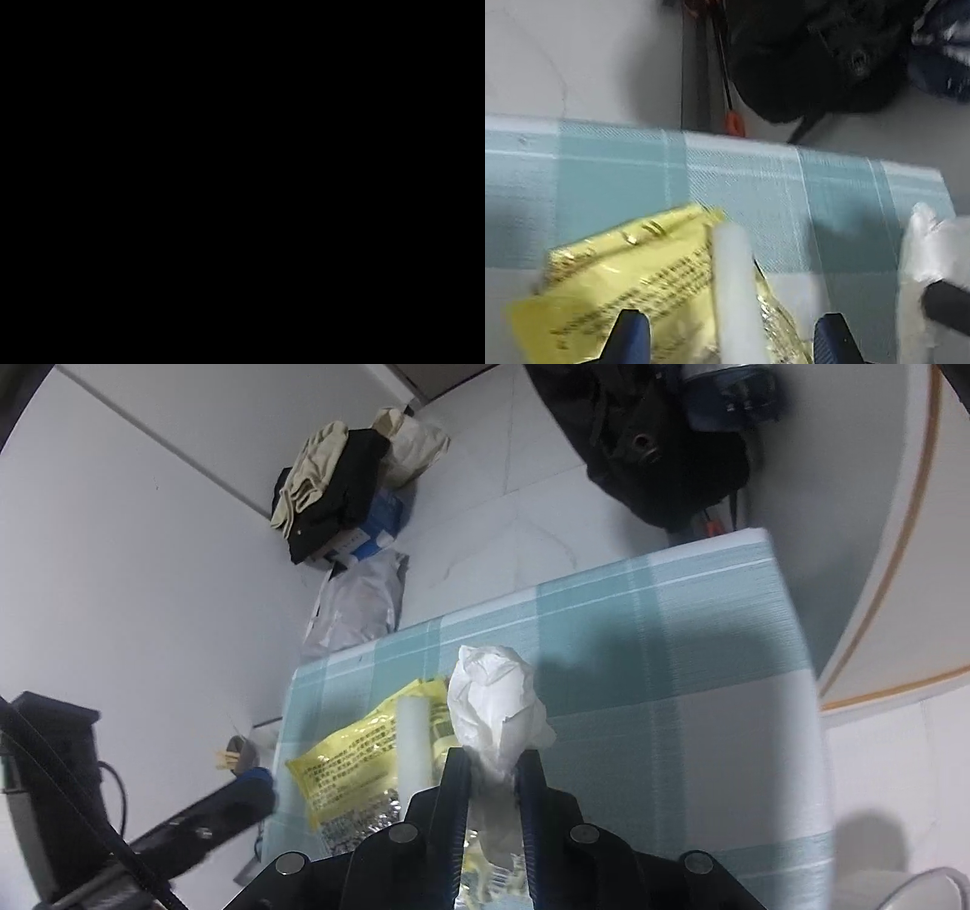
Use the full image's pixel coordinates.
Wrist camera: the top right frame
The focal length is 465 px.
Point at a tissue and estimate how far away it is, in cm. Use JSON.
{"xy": [926, 271], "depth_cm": 19.3}
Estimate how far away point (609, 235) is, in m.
0.21
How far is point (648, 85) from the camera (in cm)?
85.1
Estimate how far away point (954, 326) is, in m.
0.18
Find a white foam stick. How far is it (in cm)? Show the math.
Location: (741, 331)
Edges: (716, 335), (763, 326)
Span in pixels = √((763 - 716)² + (335 - 326)²) = 48 px
Physical span ≈ 2.0 cm
Distance = focal length × physical span / span in pixels = 465 × 2.0 / 48 = 19.4 cm
